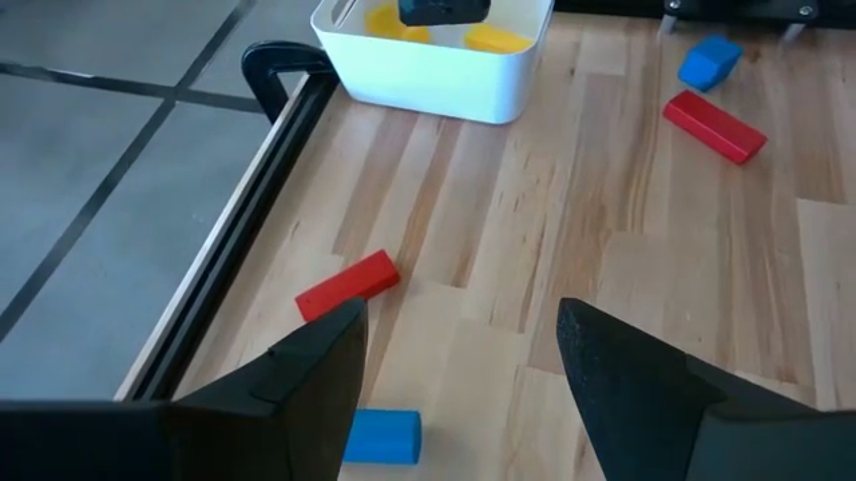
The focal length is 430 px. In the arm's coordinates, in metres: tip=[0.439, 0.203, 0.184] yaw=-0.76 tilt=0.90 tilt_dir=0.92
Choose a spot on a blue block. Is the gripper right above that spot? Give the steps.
Blue block: at (712, 59)
Where the gripper would land: (493, 430)
Gap right in the image ≈ 0.208 m
Gap up in the image ≈ 0.282 m
Image right, in the arm's axes = (cos(yaw), sin(yaw)) = (cos(-0.76), sin(-0.76)) = (0.725, -0.689)
Image up, in the arm's axes = (-sin(yaw), cos(yaw)) = (0.689, 0.725)
Move = gap right × image right + gap up × image up = 0.208 × (0.725, -0.689) + 0.282 × (0.689, 0.725) = (0.345, 0.061) m
Goal = tip + move = (0.439, 0.203) + (0.345, 0.061) = (0.784, 0.264) m
Length of the move = √(0.345² + 0.061²) = 0.350 m
Lined up (within 0.02 m)? 0.350 ≥ 0.02, so no
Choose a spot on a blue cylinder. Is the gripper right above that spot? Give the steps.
Blue cylinder: at (384, 440)
Where the gripper would land: (493, 430)
Gap right in the image ≈ -0.063 m
Gap up in the image ≈ -0.008 m
Image right, in the arm's axes = (cos(yaw), sin(yaw)) = (cos(-0.76), sin(-0.76)) = (0.725, -0.689)
Image up, in the arm's axes = (-sin(yaw), cos(yaw)) = (0.689, 0.725)
Move = gap right × image right + gap up × image up = -0.063 × (0.725, -0.689) + (-0.008) × (0.689, 0.725) = (-0.051, 0.038) m
Goal = tip + move = (0.439, 0.203) + (-0.051, 0.038) = (0.388, 0.241) m
Length of the move = √((-0.051)² + 0.038²) = 0.064 m
Lined up (within 0.02 m)? 0.064 ≥ 0.02, so no
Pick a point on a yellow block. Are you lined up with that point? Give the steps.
Yellow block: at (488, 39)
Where the gripper would land: (493, 430)
Gap right in the image ≈ 0.024 m
Gap up in the image ≈ 0.350 m
Image right, in the arm's axes = (cos(yaw), sin(yaw)) = (cos(-0.76), sin(-0.76)) = (0.725, -0.689)
Image up, in the arm's axes = (-sin(yaw), cos(yaw)) = (0.689, 0.725)
Move = gap right × image right + gap up × image up = 0.024 × (0.725, -0.689) + 0.350 × (0.689, 0.725) = (0.259, 0.237) m
Goal = tip + move = (0.439, 0.203) + (0.259, 0.237) = (0.698, 0.440) m
Length of the move = √(0.259² + 0.237²) = 0.351 m
Lined up (within 0.02 m)? 0.351 ≥ 0.02, so no
